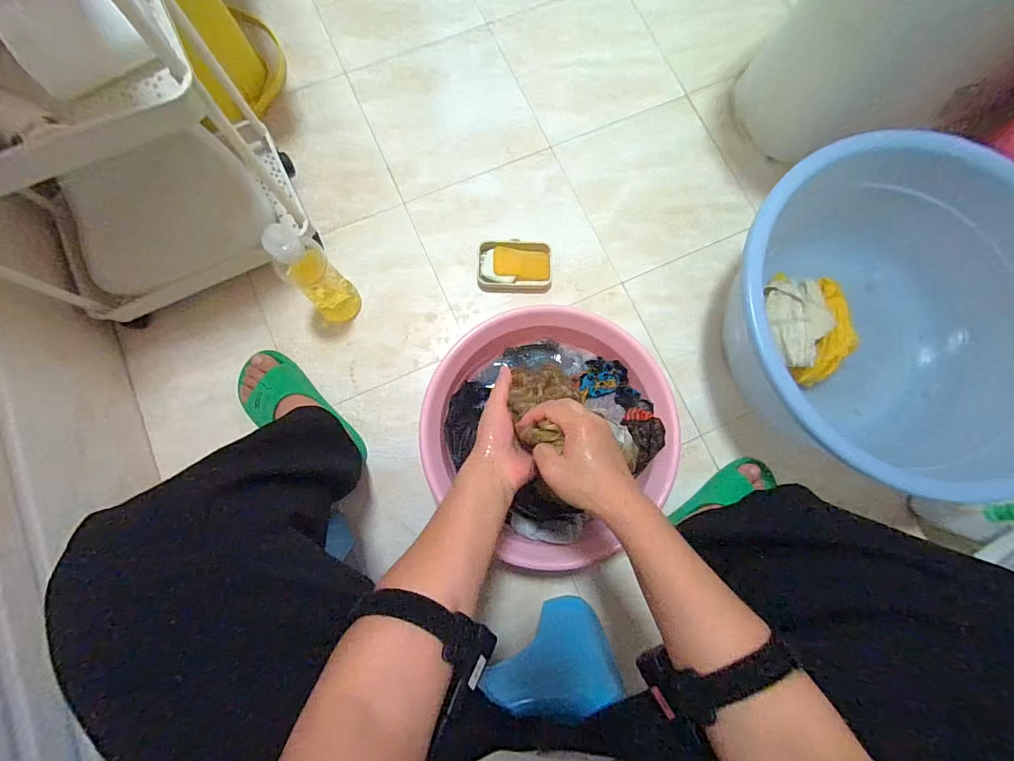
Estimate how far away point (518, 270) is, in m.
0.745
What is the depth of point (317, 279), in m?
0.603
